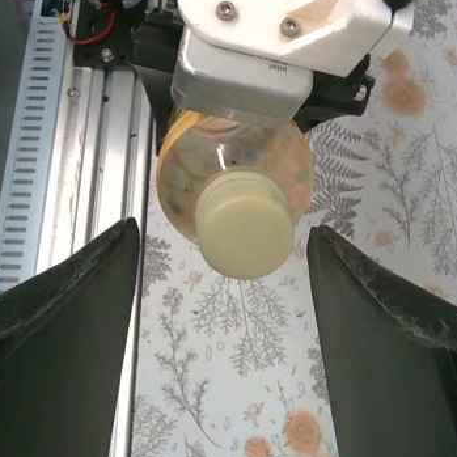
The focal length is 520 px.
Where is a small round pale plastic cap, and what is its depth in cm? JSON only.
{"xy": [244, 219], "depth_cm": 15.4}
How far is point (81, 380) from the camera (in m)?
0.09
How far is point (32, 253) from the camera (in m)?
0.45
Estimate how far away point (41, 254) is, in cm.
45.1
